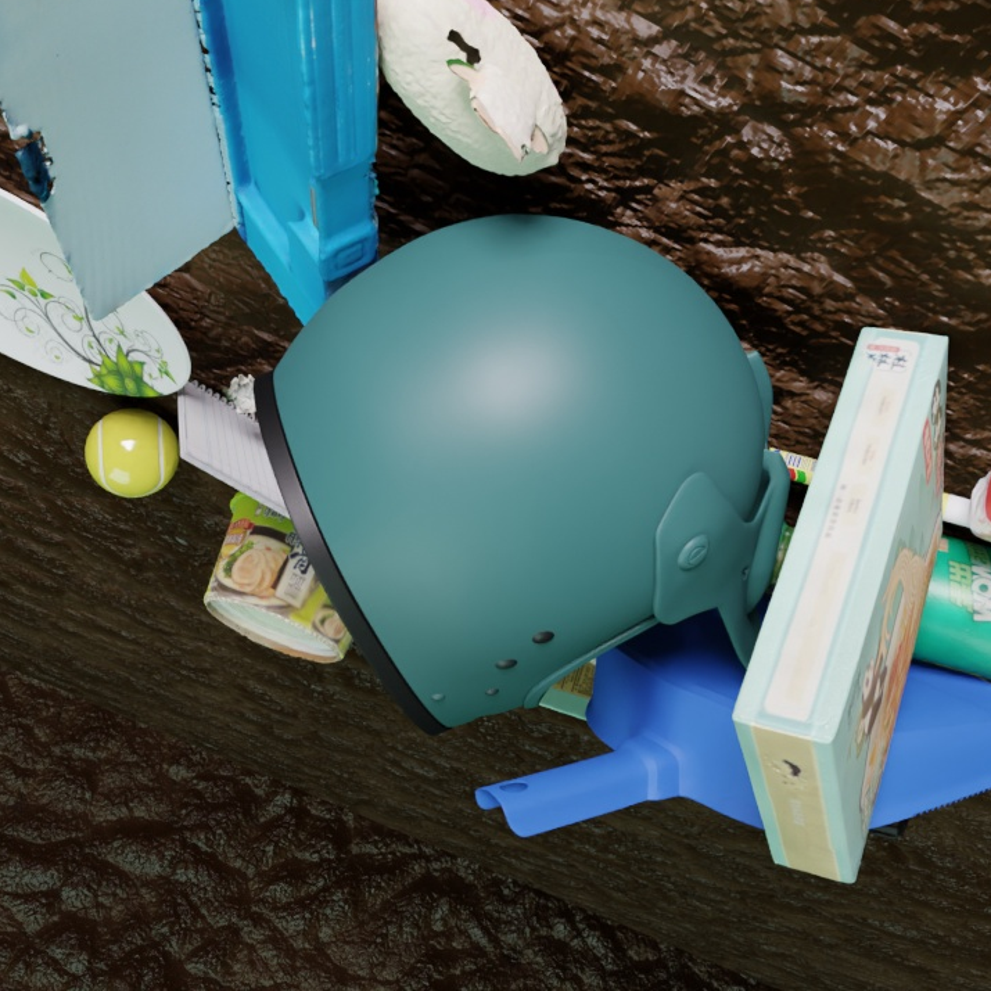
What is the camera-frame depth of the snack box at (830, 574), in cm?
54.3
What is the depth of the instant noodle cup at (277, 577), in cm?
101.3
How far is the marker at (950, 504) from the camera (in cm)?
64.7
